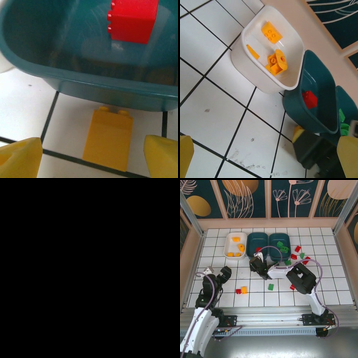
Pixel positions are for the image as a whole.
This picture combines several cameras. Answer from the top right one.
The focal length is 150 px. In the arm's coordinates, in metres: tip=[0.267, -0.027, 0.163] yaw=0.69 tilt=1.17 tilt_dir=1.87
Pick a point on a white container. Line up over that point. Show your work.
White container: at (253, 72)
Where the gripper would land: (187, 161)
Error right in the picture ≈ 0.072 m
Error up in the picture ≈ 0.164 m
Picture right, in the arm's axes = (cos(yaw), sin(yaw)) = (cos(0.69), sin(0.69)) = (0.771, 0.637)
Picture up, in the arm's axes = (-sin(yaw), cos(yaw)) = (-0.637, 0.771)
Move = error right * picture right + error up * picture up = 0.072 * (0.771, 0.637) + 0.164 * (-0.637, 0.771) = (-0.049, 0.172) m
Target = tip + move = (0.267, -0.027) + (-0.049, 0.172) = (0.218, 0.145) m
Length of the move = sqrt((-0.049)^2 + 0.172^2) = 0.179 m
Lined up before moving (within 0.02 m)? 0.179 >= 0.02, so no
